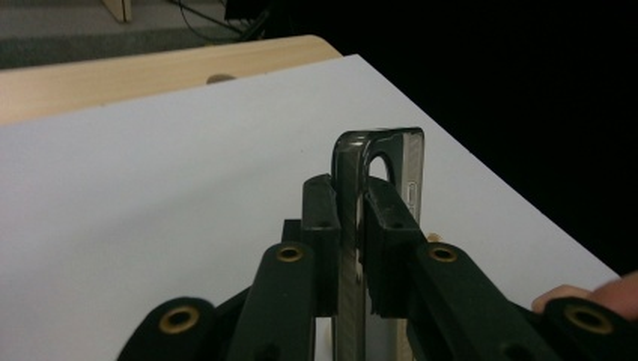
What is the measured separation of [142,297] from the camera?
0.742ft

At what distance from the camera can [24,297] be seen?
0.204 m

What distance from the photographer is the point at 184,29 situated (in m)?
1.589

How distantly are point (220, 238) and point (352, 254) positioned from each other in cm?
20.0

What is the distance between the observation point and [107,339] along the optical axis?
20.5 centimetres

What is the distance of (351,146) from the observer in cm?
10.0

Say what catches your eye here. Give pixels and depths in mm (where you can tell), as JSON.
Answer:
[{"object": "table", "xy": [151, 187], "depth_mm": 281}, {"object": "case", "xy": [376, 161]}, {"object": "wooden strip", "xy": [151, 71], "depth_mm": 400}]

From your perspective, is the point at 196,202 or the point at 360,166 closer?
the point at 360,166

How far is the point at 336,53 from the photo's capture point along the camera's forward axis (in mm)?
578

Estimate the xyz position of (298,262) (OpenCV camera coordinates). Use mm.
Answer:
(-4, 16, 66)

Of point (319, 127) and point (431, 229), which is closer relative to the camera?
point (431, 229)

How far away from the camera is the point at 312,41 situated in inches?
22.83

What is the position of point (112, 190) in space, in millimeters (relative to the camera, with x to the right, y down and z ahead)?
(-170, 8, 267)

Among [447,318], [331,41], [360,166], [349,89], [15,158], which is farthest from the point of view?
[331,41]

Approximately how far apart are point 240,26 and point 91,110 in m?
1.544

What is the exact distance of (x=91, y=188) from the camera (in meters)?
0.262

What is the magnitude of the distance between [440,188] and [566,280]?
17.7 cm

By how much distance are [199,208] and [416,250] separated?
24.6cm
